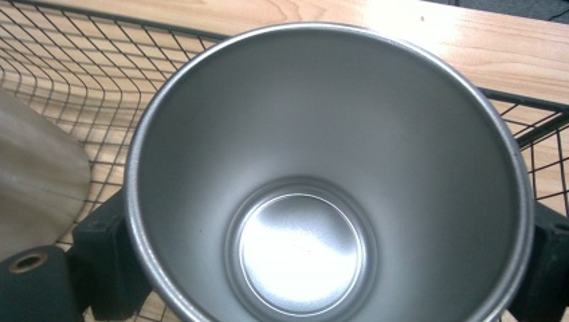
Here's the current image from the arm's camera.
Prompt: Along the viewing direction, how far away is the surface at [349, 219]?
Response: Estimated at 4.9 inches.

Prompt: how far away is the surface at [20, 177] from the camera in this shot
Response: Maybe 5.3 inches.

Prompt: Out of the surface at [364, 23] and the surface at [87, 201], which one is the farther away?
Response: It would be the surface at [364, 23].

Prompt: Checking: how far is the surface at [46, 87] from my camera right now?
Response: Close to 8.2 inches.

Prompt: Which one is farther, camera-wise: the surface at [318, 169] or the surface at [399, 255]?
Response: Farther: the surface at [318, 169]

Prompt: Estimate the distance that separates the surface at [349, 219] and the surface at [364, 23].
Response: Best guess: 6.7 inches.

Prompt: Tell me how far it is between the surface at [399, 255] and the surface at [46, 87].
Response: Estimated: 9.9 inches.

